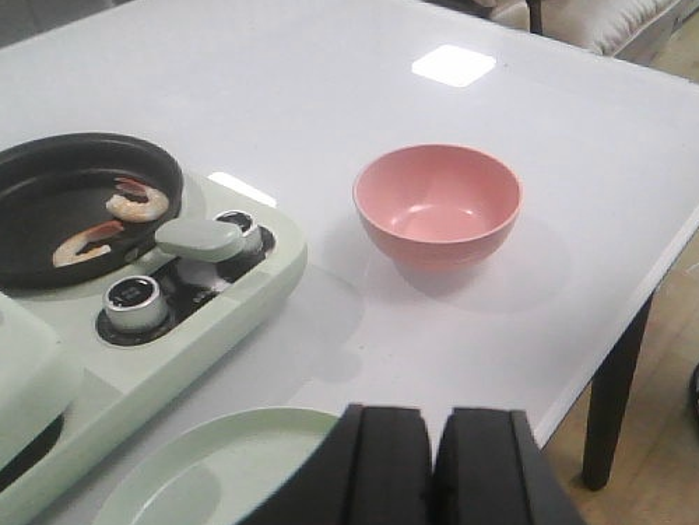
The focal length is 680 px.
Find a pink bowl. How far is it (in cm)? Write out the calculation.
Pixel: (438, 206)
Edge pixels: (357, 206), (519, 206)
Size in the image = 519 - 357 = 162 px
Real size ≈ 12.9 cm
Distance from the camera = focal length · real size / size in the image = 680 · 12.9 / 162 = 54.1 cm
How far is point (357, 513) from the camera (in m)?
0.085
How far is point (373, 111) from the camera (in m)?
0.749
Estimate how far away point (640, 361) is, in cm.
151.4
